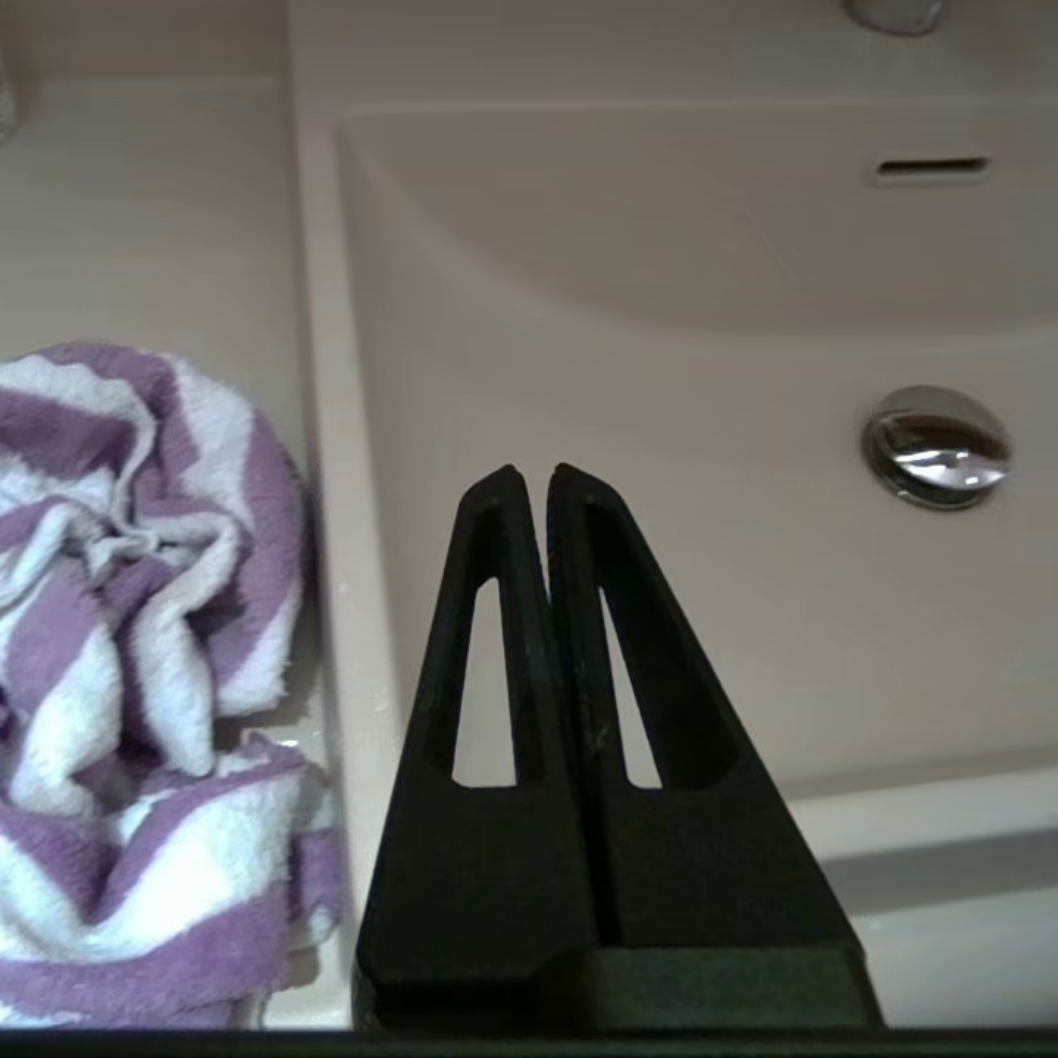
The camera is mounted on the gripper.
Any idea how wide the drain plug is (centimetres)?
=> 6.6 cm
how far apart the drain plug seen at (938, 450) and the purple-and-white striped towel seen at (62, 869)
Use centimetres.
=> 40.4 cm
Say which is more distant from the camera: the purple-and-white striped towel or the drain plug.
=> The drain plug
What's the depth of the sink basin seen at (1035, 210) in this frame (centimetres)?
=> 47.4 cm
